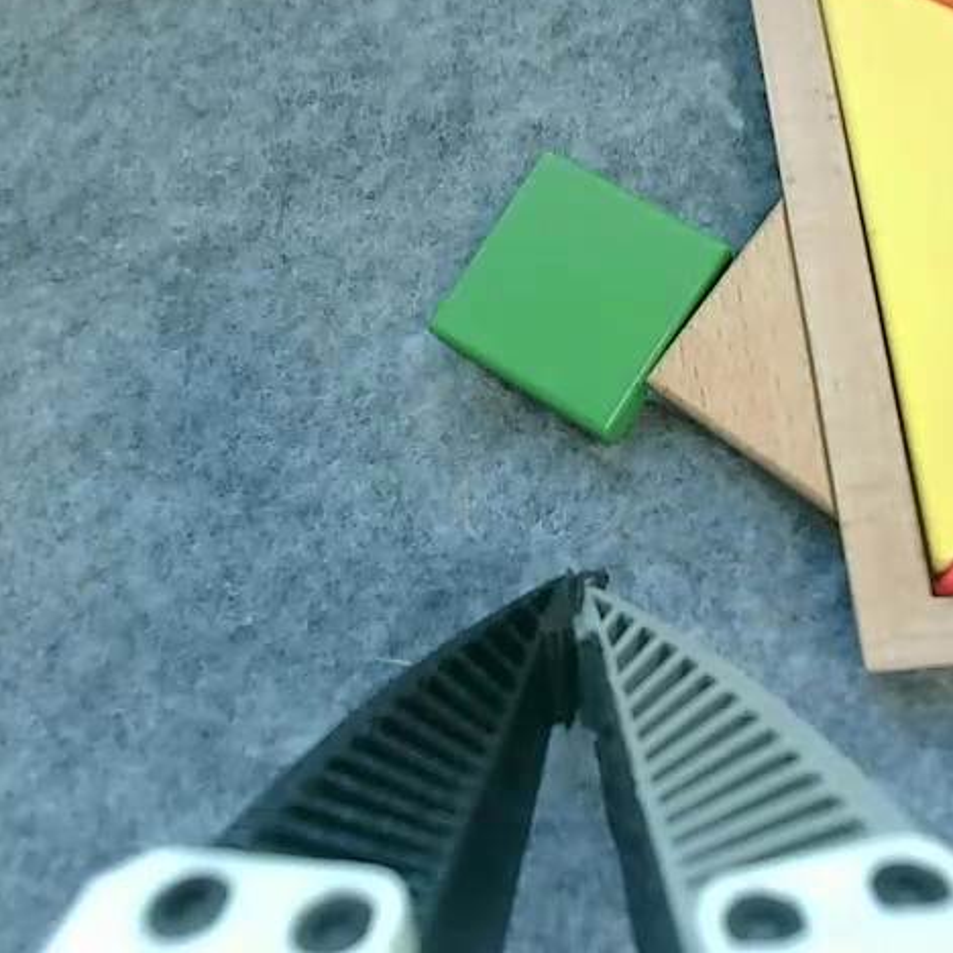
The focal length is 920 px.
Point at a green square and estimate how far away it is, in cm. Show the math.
Position in the image: (585, 279)
Endpoints: (521, 387), (634, 199)
Apparent span = sqrt((634 - 521)**2 + (387 - 199)**2) = 219 px
True span ~ 3.4 cm
Distance = focal length * true span / apparent span = 920 * 3.4 / 219 = 14.3 cm
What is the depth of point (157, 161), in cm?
18.3
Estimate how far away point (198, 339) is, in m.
0.172
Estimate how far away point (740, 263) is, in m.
0.136
